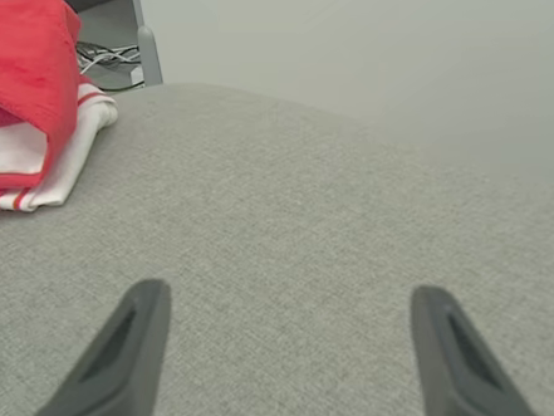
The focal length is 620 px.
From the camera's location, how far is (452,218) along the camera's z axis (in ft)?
1.032

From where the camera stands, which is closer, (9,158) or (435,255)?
(435,255)

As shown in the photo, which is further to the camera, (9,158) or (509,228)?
(9,158)

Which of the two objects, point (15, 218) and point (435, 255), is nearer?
point (435, 255)

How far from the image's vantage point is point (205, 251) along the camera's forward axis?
11.57 inches

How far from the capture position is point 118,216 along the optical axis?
0.330m

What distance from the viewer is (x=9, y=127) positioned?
0.354 metres

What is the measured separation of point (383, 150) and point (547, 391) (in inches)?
8.86

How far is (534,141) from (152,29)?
2.315 feet

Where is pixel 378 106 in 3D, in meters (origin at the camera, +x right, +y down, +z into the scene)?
(0.128, -0.127, 0.787)

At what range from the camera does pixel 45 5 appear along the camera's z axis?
39.3 cm

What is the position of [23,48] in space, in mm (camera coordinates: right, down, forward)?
(-143, -89, 359)

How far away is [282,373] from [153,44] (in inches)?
38.90

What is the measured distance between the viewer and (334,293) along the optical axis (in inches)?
10.27

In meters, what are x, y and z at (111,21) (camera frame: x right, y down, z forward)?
(-0.530, -0.591, 2.044)

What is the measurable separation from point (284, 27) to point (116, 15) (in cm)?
139.4

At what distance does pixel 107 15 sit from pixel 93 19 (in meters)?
0.047

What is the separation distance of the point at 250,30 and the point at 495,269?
2.353 feet

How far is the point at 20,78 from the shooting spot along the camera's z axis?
1.126 ft

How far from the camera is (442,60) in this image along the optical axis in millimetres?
692

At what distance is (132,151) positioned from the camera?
408mm
